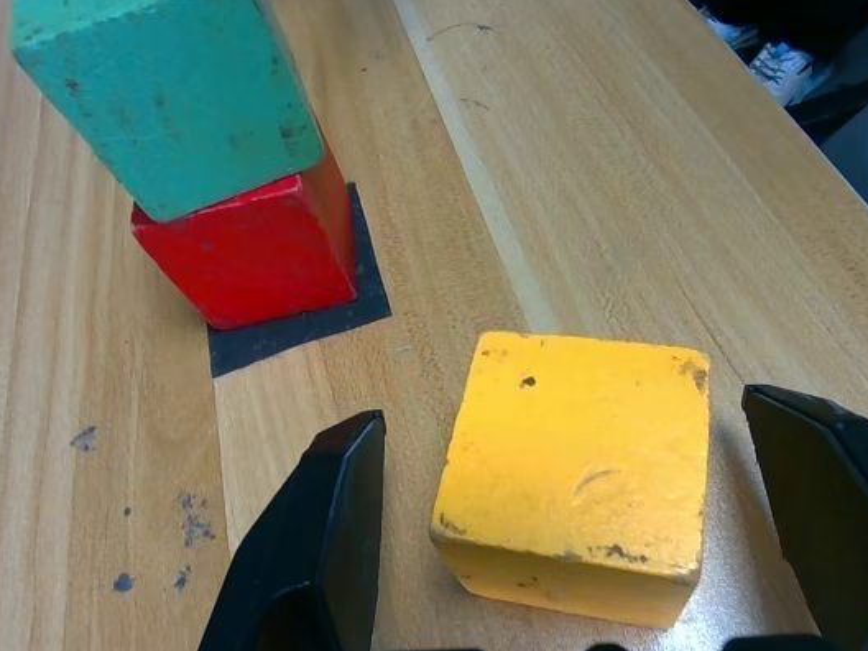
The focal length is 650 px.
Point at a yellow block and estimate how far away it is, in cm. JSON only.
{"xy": [572, 474], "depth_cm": 10.2}
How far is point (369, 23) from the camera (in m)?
0.229
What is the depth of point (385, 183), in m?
0.189
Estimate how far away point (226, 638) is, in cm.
7.1
